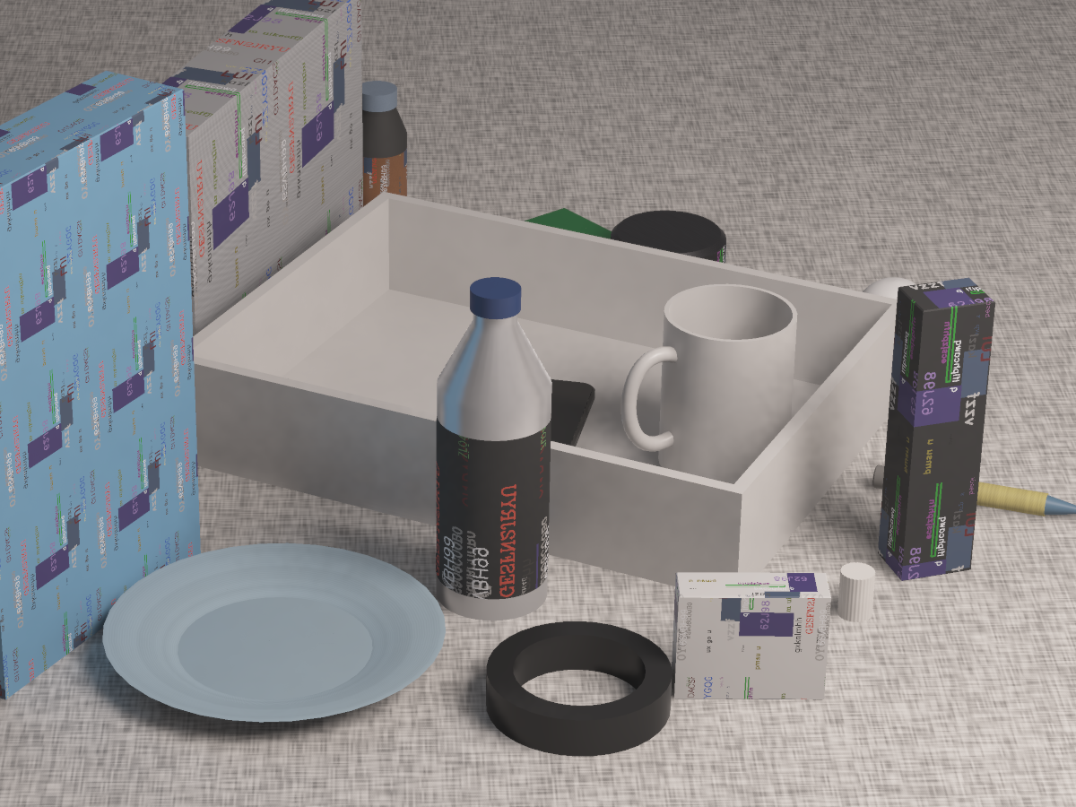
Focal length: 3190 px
Prompt: What's the camera depth reading for the box seen at (935, 428)?
Response: roughly 1.92 m

Prompt: Depth estimate for the bottle seen at (493, 464), please.
Response: roughly 1.87 m

Prompt: Looking at this photo, what's the depth of the surface at (840, 435)?
Response: roughly 2.07 m

Prompt: Find which of the surface at (832, 291) and the surface at (693, 676) lies farther from the camera.
Response: the surface at (832, 291)

Prompt: does the surface at (404, 642) sit further than 4 m away from the lens
Yes or no?
Response: no

